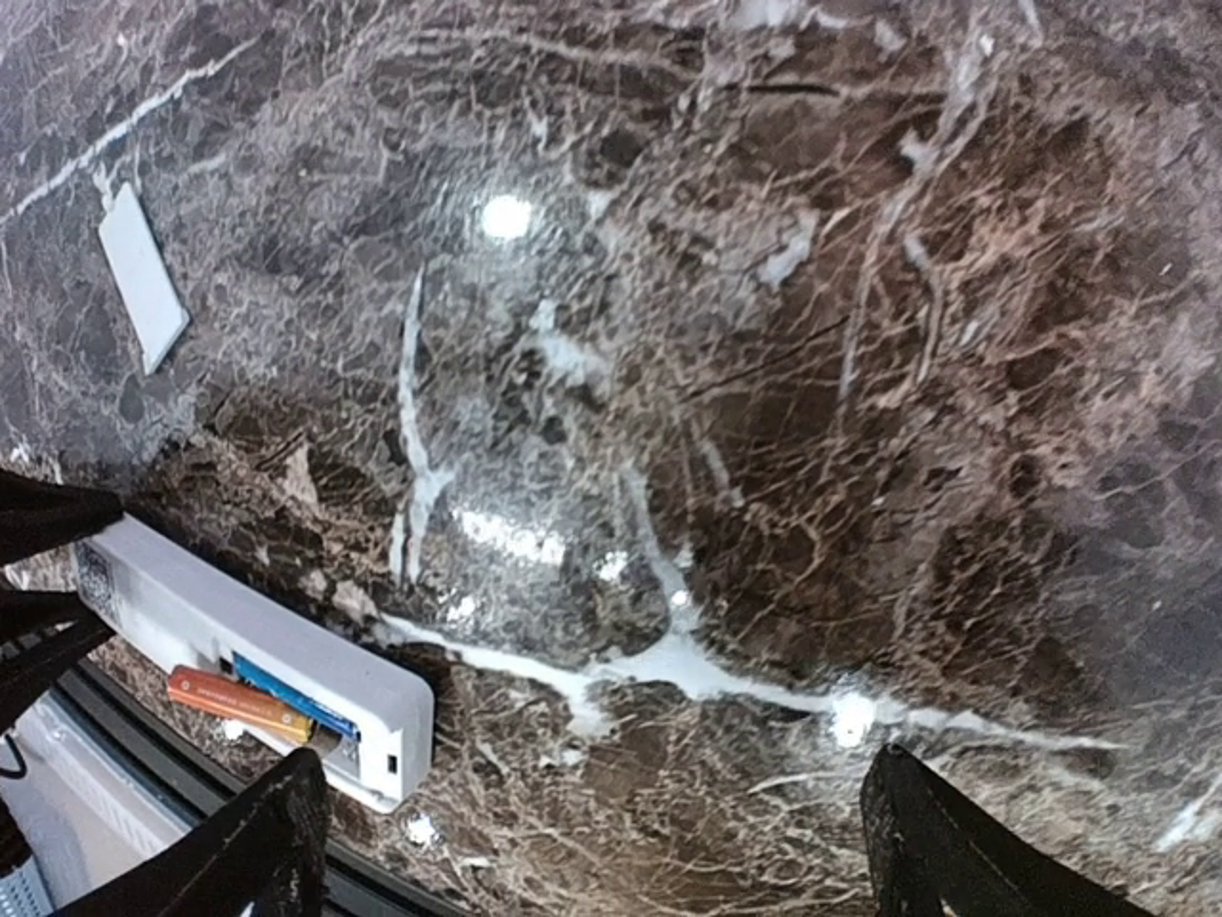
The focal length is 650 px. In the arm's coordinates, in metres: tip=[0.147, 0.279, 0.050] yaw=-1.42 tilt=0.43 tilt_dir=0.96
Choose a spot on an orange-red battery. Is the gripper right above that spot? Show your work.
Orange-red battery: pixel (210, 692)
Going straight down, the gripper lands at: (657, 678)
Offset right in the image ≈ -0.112 m
Offset up in the image ≈ -0.016 m
Image right, in the arm's axes = (cos(yaw), sin(yaw)) = (cos(-1.42), sin(-1.42)) = (0.150, -0.989)
Image up, in the arm's axes = (-sin(yaw), cos(yaw)) = (0.989, 0.150)
Move = offset right * image right + offset up * image up = -0.112 * (0.150, -0.989) + (-0.016) * (0.989, 0.150) = (-0.033, 0.108) m
New position = tip + move = (0.147, 0.279) + (-0.033, 0.108) = (0.114, 0.387) m
Distance to move = sqrt((-0.033)^2 + 0.108^2) = 0.113 m
Lined up (within 0.02 m)? 0.113 >= 0.02, so no
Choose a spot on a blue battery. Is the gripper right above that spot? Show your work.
Blue battery: pixel (243, 667)
Going straight down, the gripper lands at: (657, 678)
Offset right in the image ≈ -0.102 m
Offset up in the image ≈ -0.009 m
Image right, in the arm's axes = (cos(yaw), sin(yaw)) = (cos(-1.42), sin(-1.42)) = (0.150, -0.989)
Image up, in the arm's axes = (-sin(yaw), cos(yaw)) = (0.989, 0.150)
Move = offset right * image right + offset up * image up = -0.102 * (0.150, -0.989) + (-0.009) * (0.989, 0.150) = (-0.024, 0.100) m
New position = tip + move = (0.147, 0.279) + (-0.024, 0.100) = (0.123, 0.379) m
Distance to move = sqrt((-0.024)^2 + 0.100^2) = 0.103 m
Lined up (within 0.02 m)? 0.103 >= 0.02, so no
